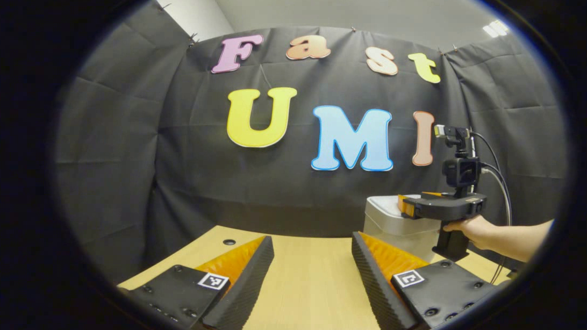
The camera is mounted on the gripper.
Question: Would you say the spot at pixel x=291, y=266 or the spot at pixel x=243, y=171 is farther from the camera?
Answer: The spot at pixel x=243, y=171, it's more distant.

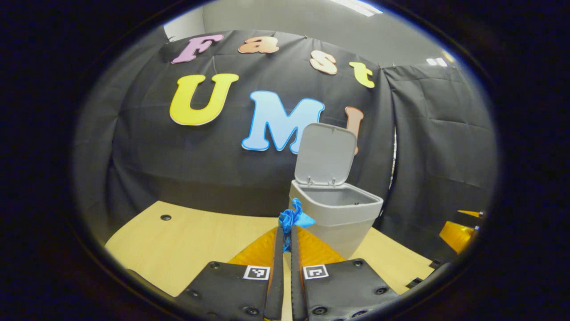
Question: Would you say the spot at pixel x=334, y=233 or the spot at pixel x=393, y=96 is farther from the camera?
Answer: The spot at pixel x=393, y=96, it's more distant.

